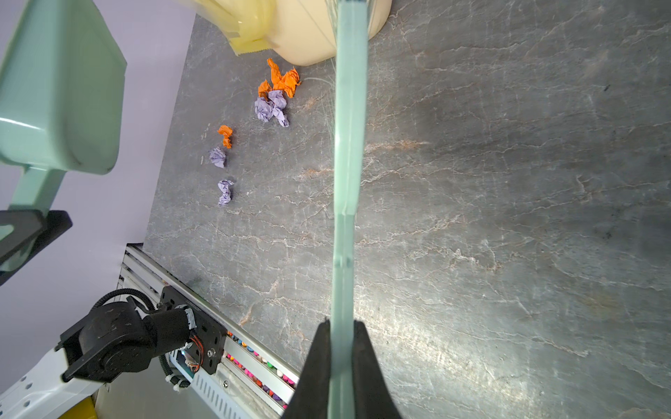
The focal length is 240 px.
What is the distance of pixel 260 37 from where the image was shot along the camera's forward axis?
26.7cm

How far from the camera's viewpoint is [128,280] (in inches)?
22.55

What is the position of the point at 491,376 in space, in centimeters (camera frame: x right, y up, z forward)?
(13.7, -14.8, 21.2)

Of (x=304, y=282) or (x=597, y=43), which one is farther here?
(x=304, y=282)

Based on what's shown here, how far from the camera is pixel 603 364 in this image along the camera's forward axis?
180 millimetres

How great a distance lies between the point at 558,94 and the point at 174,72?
0.731 metres

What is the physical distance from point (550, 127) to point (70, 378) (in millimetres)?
592

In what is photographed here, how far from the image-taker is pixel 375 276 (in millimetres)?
274

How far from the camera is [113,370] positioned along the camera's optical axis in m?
0.317

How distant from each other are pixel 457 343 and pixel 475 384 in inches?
1.33

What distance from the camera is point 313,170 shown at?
1.104 ft

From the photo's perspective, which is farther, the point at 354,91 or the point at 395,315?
the point at 395,315

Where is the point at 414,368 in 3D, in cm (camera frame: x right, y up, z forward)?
(7.8, -16.2, 24.4)

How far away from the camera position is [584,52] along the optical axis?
207mm

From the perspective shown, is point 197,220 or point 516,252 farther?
point 197,220

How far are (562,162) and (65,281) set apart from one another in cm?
89.4

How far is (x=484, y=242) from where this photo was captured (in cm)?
22.6

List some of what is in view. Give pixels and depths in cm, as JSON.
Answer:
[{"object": "matching brush", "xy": [348, 145], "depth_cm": 7.8}]
